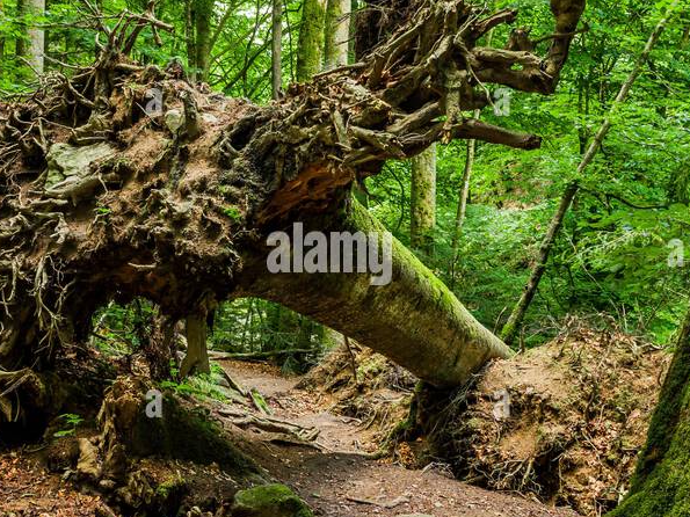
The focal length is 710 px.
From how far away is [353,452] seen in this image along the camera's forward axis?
8938 millimetres

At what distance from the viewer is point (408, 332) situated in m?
7.88

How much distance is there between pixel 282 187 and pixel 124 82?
198 cm

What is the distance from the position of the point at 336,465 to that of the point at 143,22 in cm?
505

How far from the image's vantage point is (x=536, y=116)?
46.1ft

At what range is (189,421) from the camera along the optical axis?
6.36 m

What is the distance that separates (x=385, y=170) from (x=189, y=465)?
11637 mm

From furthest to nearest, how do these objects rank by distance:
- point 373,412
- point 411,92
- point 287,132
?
1. point 373,412
2. point 411,92
3. point 287,132

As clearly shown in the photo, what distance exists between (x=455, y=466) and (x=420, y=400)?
3.52 ft

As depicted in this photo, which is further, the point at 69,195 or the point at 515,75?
the point at 515,75

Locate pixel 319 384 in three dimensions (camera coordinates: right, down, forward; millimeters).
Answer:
(-484, 2344, 12832)

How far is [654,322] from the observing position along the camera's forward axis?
1142cm

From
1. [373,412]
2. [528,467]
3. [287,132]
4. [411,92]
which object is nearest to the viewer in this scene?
[287,132]

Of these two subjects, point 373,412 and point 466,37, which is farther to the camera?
point 373,412

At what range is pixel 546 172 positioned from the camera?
12555 millimetres

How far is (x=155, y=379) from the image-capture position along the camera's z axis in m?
6.52

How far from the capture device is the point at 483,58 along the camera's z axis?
22.1ft

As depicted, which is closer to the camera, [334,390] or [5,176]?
[5,176]

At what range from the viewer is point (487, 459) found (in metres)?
8.16

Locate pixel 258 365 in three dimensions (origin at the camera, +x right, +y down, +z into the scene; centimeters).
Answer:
(-187, 231, 1482)

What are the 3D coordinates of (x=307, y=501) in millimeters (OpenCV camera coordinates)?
(-357, 2309, 6510)

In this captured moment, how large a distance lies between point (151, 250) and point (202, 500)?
1.95 meters

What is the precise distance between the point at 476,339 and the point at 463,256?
4.33 m
